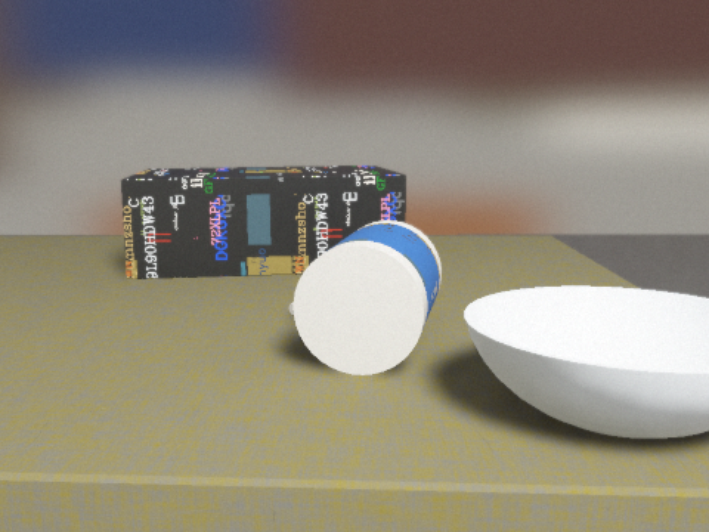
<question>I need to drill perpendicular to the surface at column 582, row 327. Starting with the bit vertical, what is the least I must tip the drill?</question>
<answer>53°</answer>
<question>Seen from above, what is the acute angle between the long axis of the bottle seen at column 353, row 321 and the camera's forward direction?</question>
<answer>12°</answer>
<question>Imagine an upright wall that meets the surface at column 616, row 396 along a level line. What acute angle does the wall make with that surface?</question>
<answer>28°</answer>
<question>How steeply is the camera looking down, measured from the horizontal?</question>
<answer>11°</answer>
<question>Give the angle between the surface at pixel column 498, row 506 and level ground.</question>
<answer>90°</answer>
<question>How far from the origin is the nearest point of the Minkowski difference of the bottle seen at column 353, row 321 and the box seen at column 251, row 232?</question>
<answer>11.0 cm</answer>
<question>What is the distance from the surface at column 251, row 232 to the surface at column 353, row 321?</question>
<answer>24.5 cm</answer>
